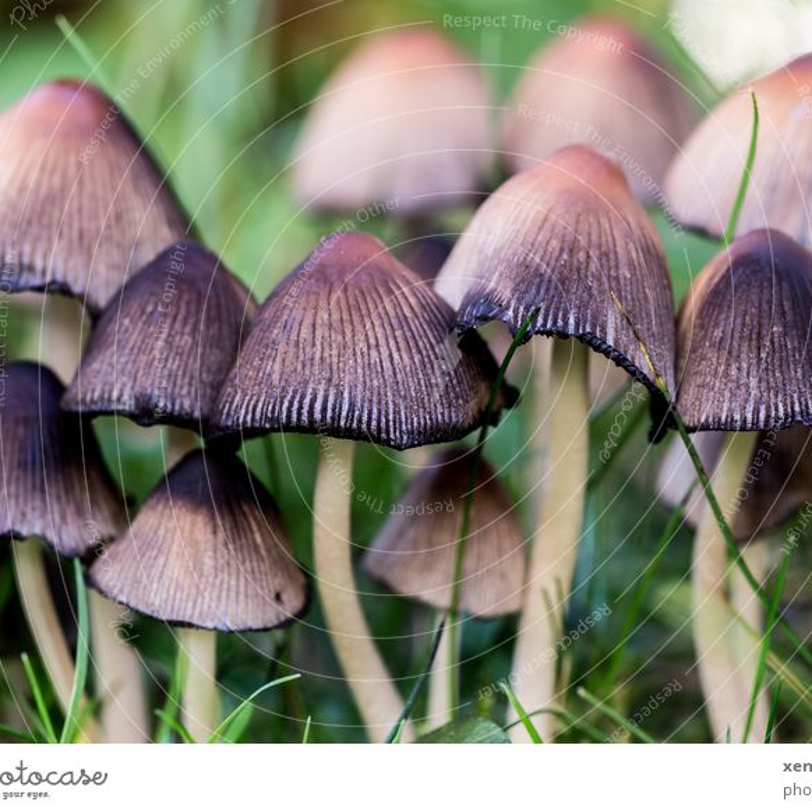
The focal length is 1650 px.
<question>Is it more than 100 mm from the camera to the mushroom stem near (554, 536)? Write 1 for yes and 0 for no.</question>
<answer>1</answer>
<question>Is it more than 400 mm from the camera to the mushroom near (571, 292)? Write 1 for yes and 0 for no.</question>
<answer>0</answer>
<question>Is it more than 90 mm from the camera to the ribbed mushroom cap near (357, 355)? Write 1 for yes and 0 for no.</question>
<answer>1</answer>
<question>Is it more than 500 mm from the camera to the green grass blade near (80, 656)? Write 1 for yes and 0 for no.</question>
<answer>0</answer>
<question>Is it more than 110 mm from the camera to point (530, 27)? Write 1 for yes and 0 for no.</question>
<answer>1</answer>
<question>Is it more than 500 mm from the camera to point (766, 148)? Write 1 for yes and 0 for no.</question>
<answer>0</answer>
